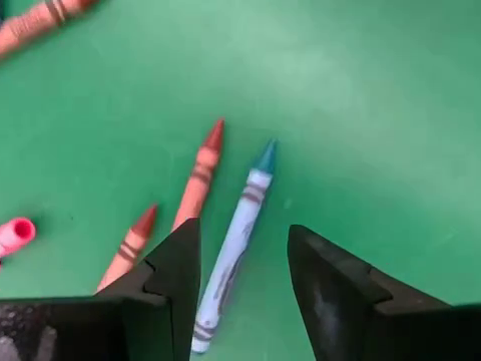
fingertips to the blue crayon at [233, 241]	Left by 0.6 centimeters, down by 1.0 centimeters, forward by 1.5 centimeters
lateral correction for the brown crayon at [200, 175]	Left by 1.9 centimeters
forward gap from the jaw tips along the approach axis to the brown crayon at [200, 175]	2.2 centimeters
